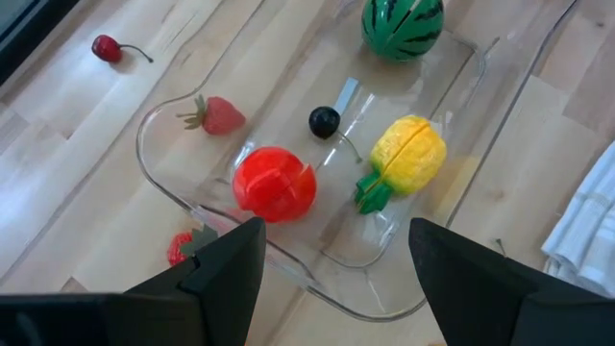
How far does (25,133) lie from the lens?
0.288 meters

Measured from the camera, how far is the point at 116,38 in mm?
303

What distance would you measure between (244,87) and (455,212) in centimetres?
21.0

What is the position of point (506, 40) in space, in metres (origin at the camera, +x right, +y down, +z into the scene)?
(0.176, -0.121, 0.275)

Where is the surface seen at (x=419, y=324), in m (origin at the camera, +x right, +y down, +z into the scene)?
(0.082, 0.111, 0.231)

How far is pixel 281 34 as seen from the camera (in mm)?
292

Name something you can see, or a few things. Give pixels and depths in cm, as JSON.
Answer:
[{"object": "strawberry", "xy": [220, 114], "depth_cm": 25.3}, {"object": "striped dark green ball", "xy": [402, 22], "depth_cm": 22.7}, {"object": "small dark ball", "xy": [323, 121], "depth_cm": 25.0}, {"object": "green stem", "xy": [374, 193], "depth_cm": 22.7}, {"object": "tupperware", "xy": [172, 185], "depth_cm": 26.8}]

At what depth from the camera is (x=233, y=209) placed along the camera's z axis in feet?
0.854

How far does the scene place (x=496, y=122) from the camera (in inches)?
10.24

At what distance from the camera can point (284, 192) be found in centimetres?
20.1

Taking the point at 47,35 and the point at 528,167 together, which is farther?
the point at 47,35

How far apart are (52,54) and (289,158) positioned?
0.918 ft

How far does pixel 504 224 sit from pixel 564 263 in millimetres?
45

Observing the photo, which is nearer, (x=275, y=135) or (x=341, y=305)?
(x=341, y=305)

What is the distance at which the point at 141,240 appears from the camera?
260 mm

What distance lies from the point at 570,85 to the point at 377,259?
0.729ft

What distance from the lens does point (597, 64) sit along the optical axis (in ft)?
0.867

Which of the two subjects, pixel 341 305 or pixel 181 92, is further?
pixel 181 92
